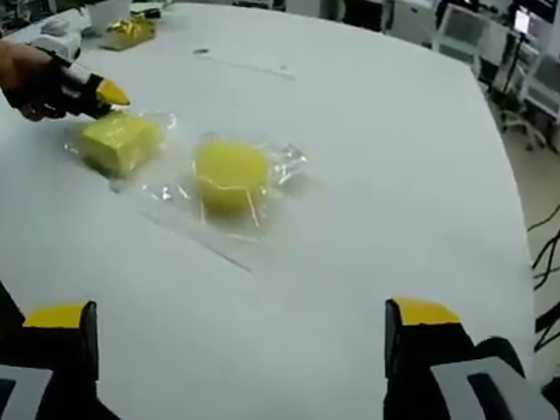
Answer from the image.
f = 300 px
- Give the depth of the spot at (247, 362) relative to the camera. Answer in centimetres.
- Around 20.6 centimetres.
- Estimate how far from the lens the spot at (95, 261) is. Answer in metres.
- About 0.244 metres.
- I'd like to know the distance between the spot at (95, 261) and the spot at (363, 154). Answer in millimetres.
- About 347 millimetres, straight-line.
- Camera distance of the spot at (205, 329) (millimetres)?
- It's 221 millimetres away.
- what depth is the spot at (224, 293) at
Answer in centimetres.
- Around 24.4 centimetres.
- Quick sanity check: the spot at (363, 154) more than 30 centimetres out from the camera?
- yes
